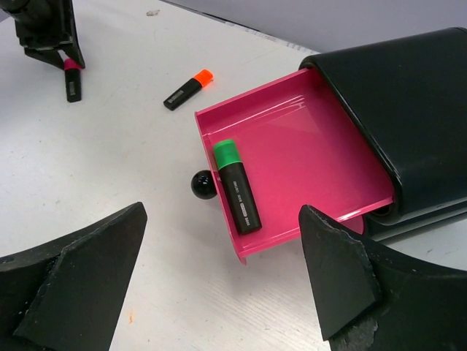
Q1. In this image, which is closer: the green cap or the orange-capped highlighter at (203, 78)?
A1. the green cap

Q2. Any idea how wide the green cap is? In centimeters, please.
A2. 2.5 centimeters

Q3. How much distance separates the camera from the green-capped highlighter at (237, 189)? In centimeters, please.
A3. 29.0 centimeters

